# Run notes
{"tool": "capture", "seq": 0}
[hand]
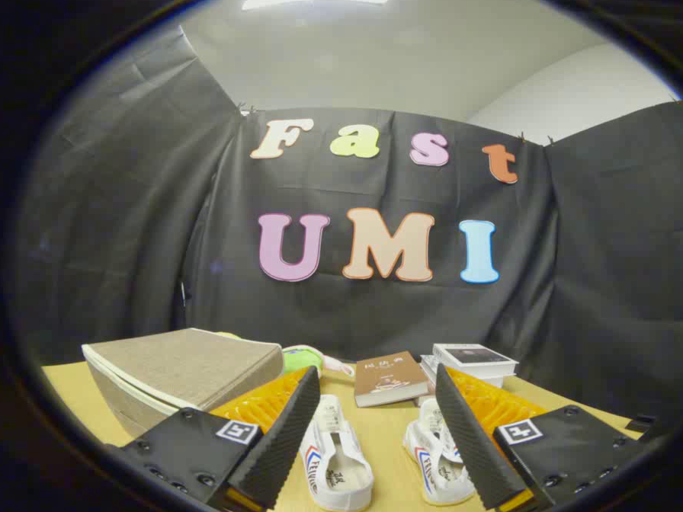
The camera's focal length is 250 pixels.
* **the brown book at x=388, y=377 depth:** 53.4 cm.
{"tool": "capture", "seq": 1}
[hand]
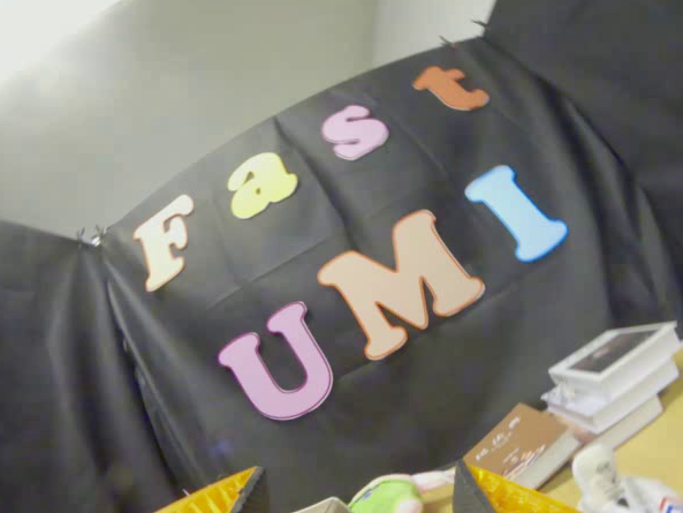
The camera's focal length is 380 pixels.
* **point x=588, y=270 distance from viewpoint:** 86.2 cm.
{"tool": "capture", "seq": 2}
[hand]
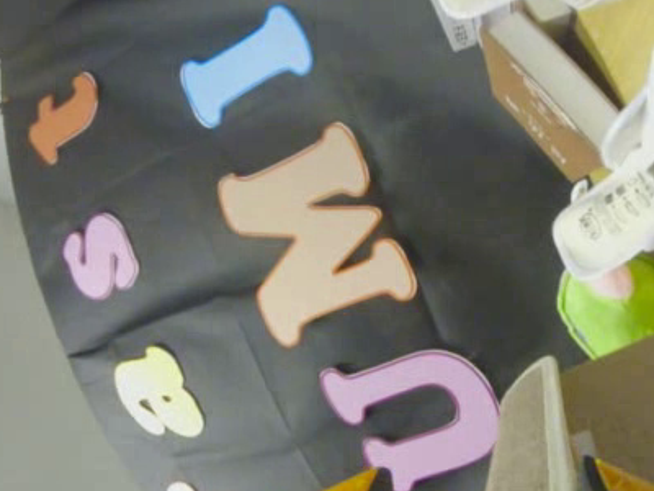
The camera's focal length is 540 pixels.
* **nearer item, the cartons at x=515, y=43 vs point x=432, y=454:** The cartons at x=515, y=43.
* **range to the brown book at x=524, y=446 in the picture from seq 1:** 48.0 cm.
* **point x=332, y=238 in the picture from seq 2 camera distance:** 101.9 cm.
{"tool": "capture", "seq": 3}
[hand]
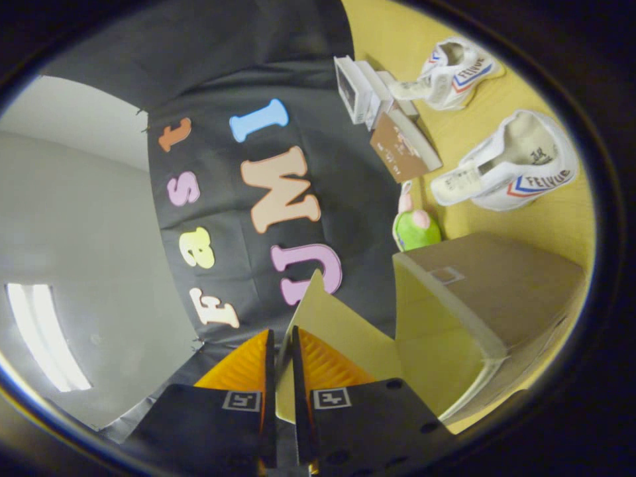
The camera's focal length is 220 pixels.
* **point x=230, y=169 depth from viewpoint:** 95.4 cm.
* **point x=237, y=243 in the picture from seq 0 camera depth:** 104.1 cm.
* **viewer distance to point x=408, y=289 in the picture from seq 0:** 98.0 cm.
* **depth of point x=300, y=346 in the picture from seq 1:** 101.1 cm.
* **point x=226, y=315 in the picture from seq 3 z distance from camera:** 111.8 cm.
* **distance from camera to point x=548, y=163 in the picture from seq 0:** 100.0 cm.
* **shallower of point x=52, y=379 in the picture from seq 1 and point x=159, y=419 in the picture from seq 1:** Point x=52, y=379 in the picture from seq 1.
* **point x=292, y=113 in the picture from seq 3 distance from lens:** 86.2 cm.
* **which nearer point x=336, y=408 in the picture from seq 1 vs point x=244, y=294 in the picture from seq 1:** Point x=336, y=408 in the picture from seq 1.
